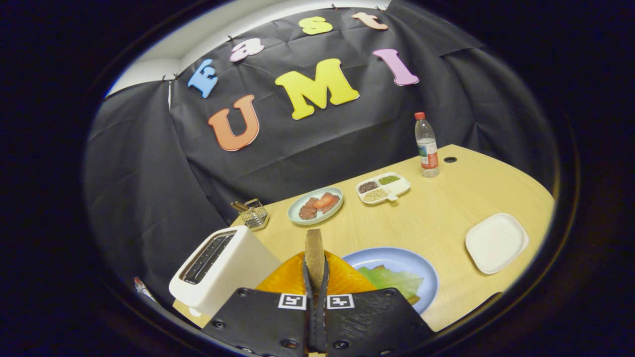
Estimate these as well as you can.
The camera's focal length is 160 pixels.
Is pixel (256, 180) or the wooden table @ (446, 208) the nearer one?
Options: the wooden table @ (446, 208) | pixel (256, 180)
the wooden table @ (446, 208)
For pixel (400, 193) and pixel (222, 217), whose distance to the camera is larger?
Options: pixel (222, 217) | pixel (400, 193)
pixel (222, 217)
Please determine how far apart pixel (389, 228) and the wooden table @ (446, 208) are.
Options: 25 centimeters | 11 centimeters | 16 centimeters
16 centimeters
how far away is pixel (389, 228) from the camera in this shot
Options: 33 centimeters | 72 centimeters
33 centimeters
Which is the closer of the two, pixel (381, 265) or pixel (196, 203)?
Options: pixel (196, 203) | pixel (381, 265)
pixel (381, 265)
